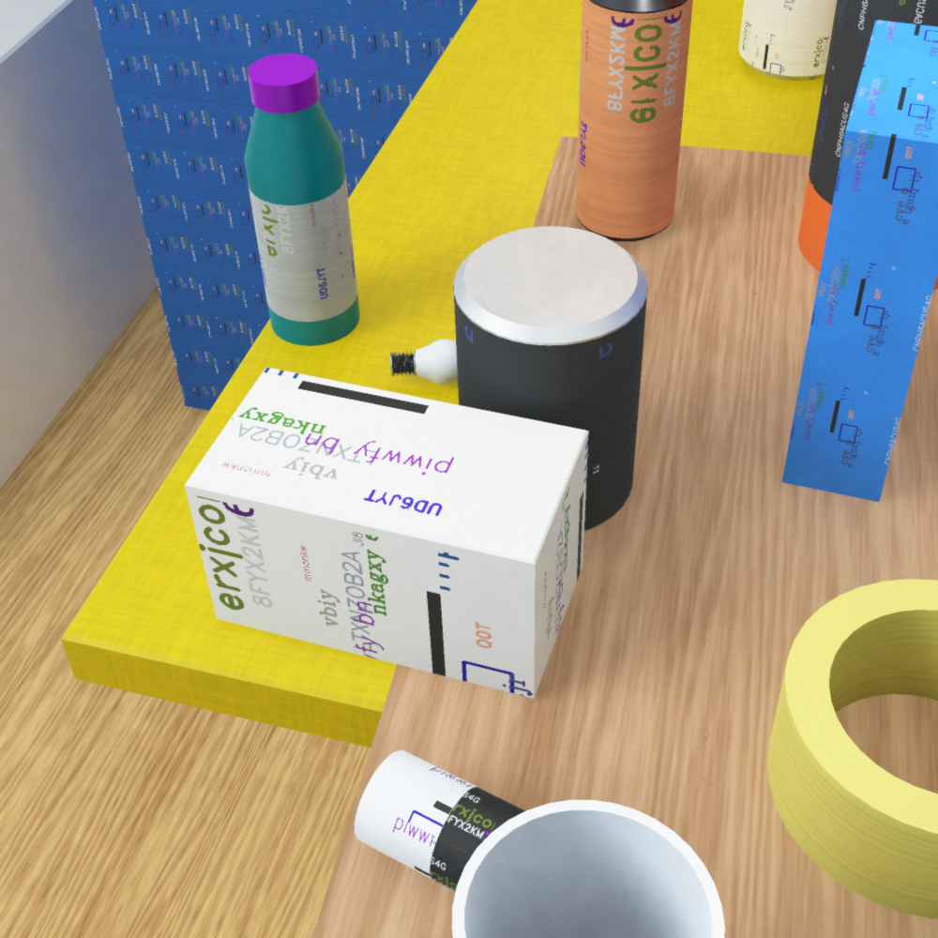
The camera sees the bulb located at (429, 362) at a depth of 62.6 centimeters.
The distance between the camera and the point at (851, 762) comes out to 42.4 centimeters.
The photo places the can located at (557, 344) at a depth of 48.9 centimeters.
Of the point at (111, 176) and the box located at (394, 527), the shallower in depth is the box located at (394, 527).
